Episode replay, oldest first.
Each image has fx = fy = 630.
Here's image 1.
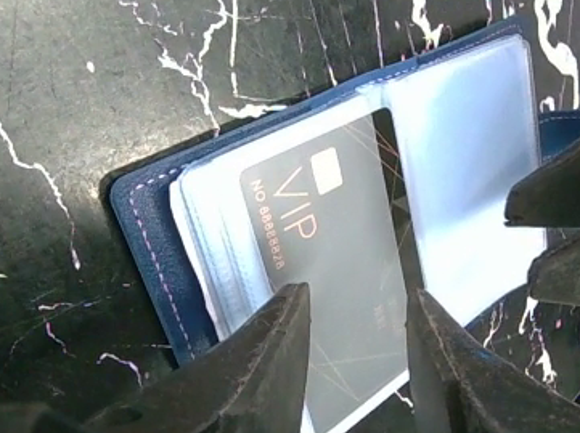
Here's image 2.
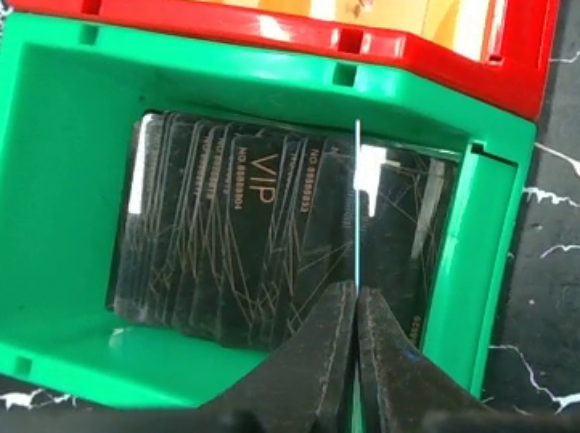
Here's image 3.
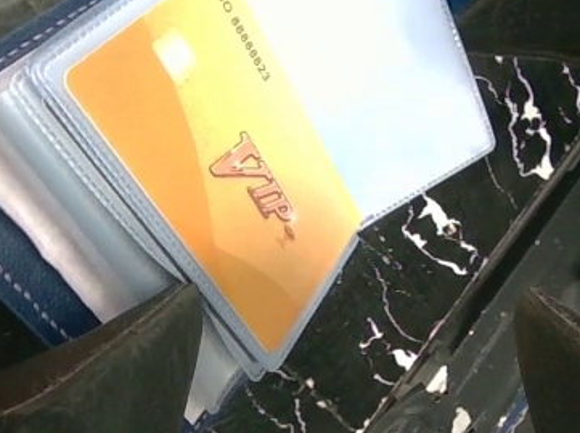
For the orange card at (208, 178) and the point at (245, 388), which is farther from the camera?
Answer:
point at (245, 388)
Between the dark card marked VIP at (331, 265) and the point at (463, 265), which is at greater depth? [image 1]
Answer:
point at (463, 265)
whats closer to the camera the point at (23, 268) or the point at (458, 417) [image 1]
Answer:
point at (458, 417)
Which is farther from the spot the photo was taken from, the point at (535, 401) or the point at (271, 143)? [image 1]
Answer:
point at (271, 143)
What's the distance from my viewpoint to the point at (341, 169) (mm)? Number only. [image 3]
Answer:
185
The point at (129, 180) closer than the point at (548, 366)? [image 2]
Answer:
no
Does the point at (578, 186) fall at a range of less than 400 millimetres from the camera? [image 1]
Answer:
yes
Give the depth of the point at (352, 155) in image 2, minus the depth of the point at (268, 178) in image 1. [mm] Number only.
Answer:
83
